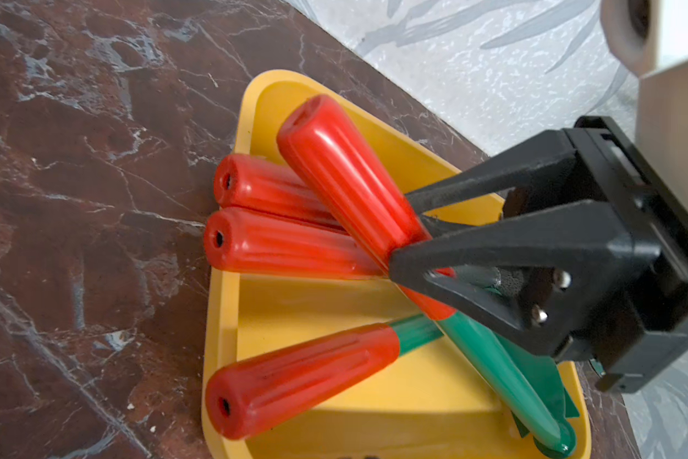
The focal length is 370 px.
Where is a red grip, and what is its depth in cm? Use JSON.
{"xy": [264, 389], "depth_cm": 13.2}
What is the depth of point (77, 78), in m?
0.227
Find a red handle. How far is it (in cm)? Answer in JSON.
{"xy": [323, 146], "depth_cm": 12.2}
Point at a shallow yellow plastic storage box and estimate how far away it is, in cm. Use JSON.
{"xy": [422, 416], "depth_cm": 30.8}
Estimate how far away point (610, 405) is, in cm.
57.9
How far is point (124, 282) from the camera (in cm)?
20.5
